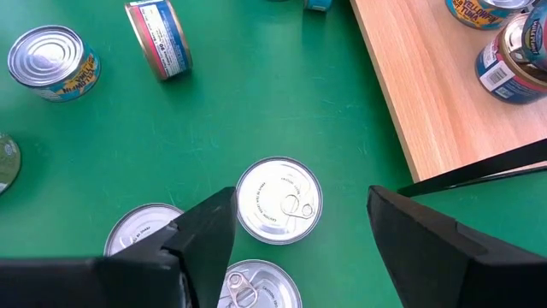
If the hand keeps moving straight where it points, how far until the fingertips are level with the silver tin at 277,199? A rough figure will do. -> Close to 14 centimeters.
